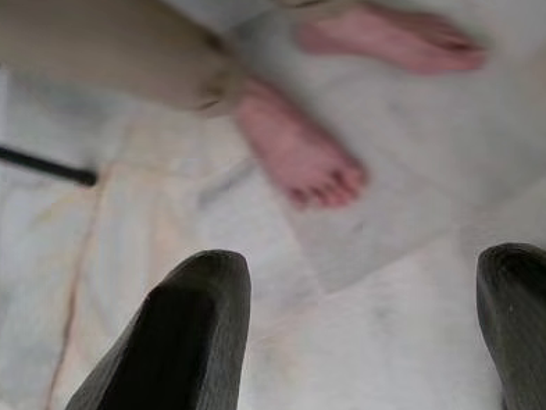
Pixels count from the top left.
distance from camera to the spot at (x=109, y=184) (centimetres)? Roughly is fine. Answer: ~81 cm.
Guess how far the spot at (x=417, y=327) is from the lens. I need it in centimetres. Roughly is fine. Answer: ~63 cm.
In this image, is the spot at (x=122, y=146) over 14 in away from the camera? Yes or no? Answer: Yes.
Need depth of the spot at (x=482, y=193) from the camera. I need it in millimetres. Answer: ~619 mm.
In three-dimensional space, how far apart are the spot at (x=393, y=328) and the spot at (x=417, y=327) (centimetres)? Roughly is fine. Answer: ~3 cm.
